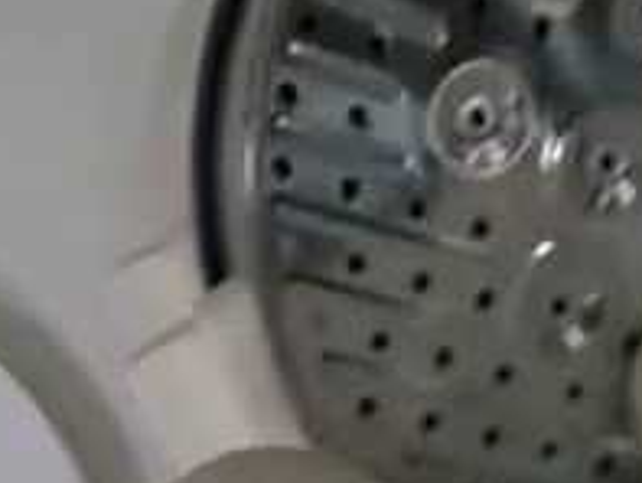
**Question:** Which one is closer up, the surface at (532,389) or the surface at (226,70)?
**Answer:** the surface at (226,70)

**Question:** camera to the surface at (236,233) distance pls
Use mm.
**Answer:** 334 mm

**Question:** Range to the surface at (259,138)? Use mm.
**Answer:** 344 mm

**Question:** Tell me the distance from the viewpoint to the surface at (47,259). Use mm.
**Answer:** 474 mm

